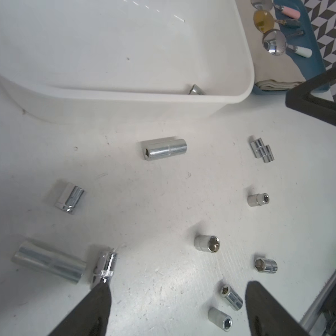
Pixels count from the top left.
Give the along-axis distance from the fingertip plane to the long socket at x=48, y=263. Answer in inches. Projected onto the approach axis, the distance from the fingertips to the long socket at x=48, y=263 comes to 1.3 in.
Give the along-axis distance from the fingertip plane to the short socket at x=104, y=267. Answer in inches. Projected onto the approach axis, the distance from the fingertips to the short socket at x=104, y=267 comes to 1.7 in.
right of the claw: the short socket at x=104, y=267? No.
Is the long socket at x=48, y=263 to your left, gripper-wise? Yes.
